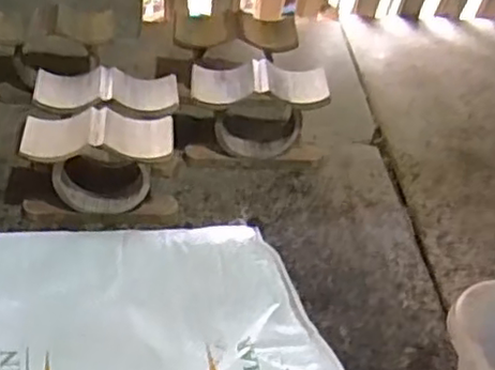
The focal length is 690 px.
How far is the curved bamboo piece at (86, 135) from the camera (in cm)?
55.1
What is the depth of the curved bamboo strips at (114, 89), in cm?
59.4
